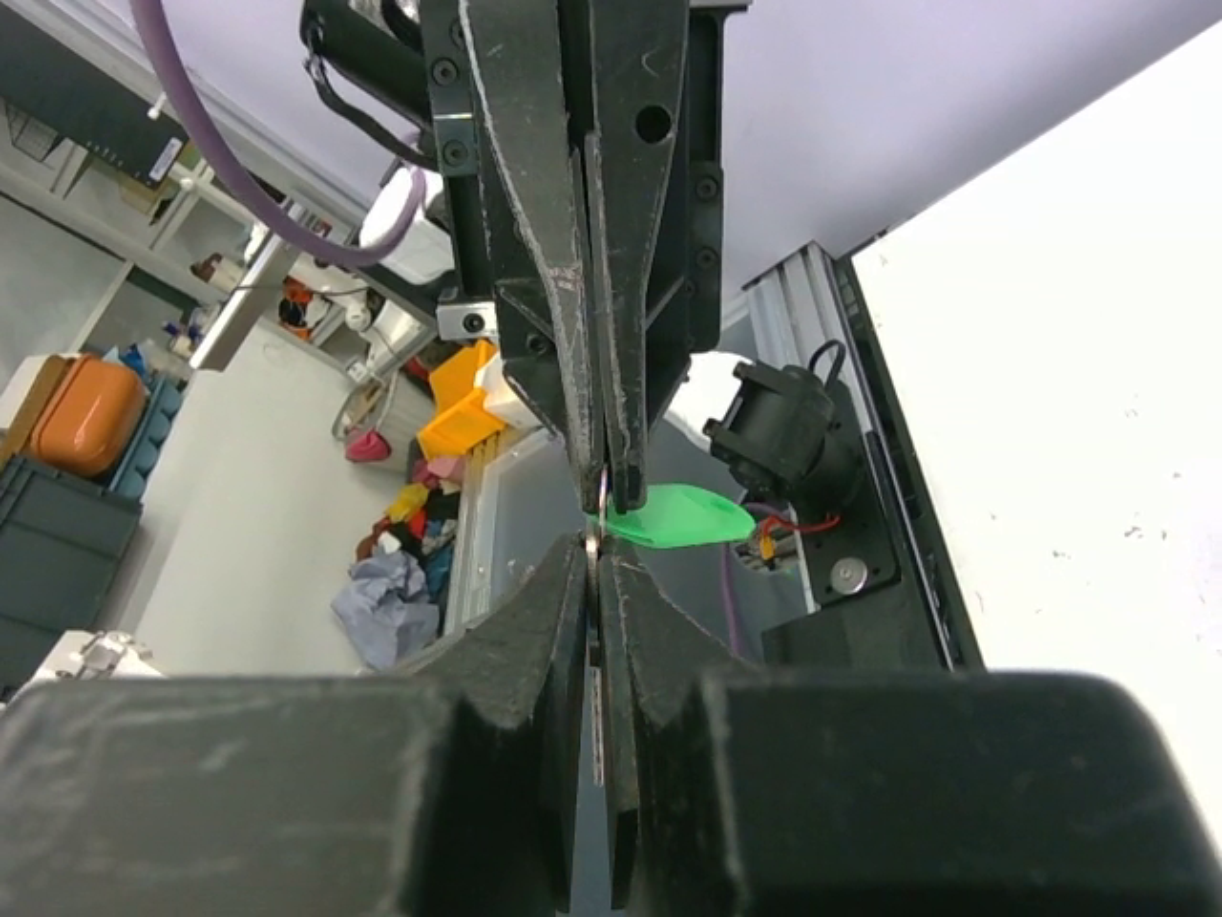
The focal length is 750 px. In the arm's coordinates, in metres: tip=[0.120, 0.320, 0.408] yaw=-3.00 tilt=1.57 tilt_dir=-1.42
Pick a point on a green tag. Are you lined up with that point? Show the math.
Green tag: at (680, 516)
Spot straight below the gripper: (1158, 872)
Offset right in the picture ~ 0.011 m (measured in the arm's xy plane; from this camera angle, the point appears left of the landing spot)
Offset up in the picture ~ 0.011 m
Picture right, in the arm's axes = (cos(yaw), sin(yaw)) = (cos(-3.00), sin(-3.00)) = (-0.990, -0.141)
Picture up, in the arm's axes = (-sin(yaw), cos(yaw)) = (0.141, -0.990)
Move = offset right * picture right + offset up * picture up = 0.011 * (-0.990, -0.141) + 0.011 * (0.141, -0.990) = (-0.009, -0.012) m
Target = tip + move = (0.120, 0.320) + (-0.009, -0.012) = (0.111, 0.308) m
Distance to move = sqrt((-0.009)**2 + (-0.012)**2) = 0.015 m
Lined up (within 0.02 m)? 0.015 < 0.02, so yes
